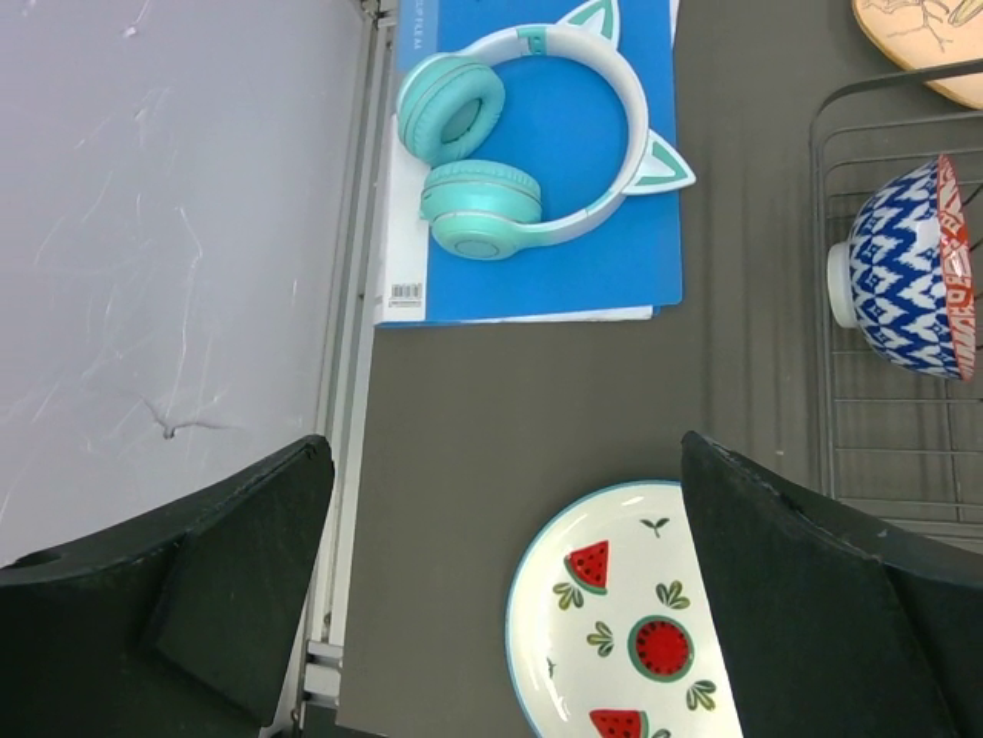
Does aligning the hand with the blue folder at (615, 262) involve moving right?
Yes
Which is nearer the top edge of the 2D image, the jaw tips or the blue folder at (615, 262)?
The blue folder at (615, 262)
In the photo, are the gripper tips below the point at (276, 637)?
No
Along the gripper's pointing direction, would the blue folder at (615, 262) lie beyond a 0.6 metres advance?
No
